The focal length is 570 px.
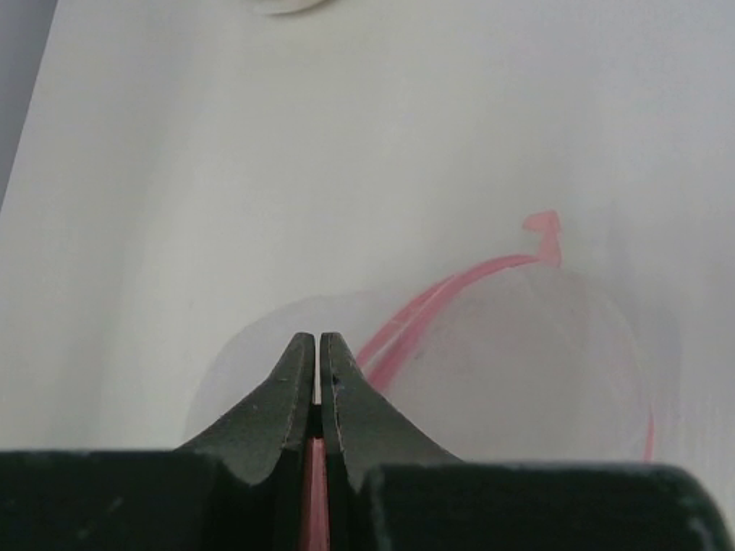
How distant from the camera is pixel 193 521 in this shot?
32mm

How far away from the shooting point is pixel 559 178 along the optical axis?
334 millimetres

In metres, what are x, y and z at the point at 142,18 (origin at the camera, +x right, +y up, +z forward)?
(-0.240, 0.275, 0.583)

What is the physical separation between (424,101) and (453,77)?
0.081 ft

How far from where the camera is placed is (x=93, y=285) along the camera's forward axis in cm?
52.6

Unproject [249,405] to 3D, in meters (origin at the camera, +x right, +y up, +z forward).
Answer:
(-0.020, -0.022, 0.096)

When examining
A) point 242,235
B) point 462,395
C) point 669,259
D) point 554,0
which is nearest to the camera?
point 669,259

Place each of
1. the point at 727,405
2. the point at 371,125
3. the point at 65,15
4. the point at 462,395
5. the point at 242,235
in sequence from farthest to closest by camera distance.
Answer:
the point at 65,15 → the point at 242,235 → the point at 371,125 → the point at 462,395 → the point at 727,405

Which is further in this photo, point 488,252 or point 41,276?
point 41,276

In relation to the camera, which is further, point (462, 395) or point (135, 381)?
point (135, 381)

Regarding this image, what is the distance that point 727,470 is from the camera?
26.9cm

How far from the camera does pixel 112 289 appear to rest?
1.678 ft

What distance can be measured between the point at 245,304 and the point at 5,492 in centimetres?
40.5

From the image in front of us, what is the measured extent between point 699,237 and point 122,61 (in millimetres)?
559

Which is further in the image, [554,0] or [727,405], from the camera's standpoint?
[554,0]

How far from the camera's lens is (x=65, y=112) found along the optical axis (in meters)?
0.62

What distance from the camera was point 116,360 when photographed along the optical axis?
488 mm

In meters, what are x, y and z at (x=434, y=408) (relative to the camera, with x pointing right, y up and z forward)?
(0.039, -0.078, 0.339)

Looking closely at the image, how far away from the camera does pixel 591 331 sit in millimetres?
308

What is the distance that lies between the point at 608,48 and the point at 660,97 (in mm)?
45

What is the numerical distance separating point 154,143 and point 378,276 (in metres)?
0.29

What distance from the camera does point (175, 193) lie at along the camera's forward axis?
1.625 ft

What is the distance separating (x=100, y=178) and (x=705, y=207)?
20.41 inches
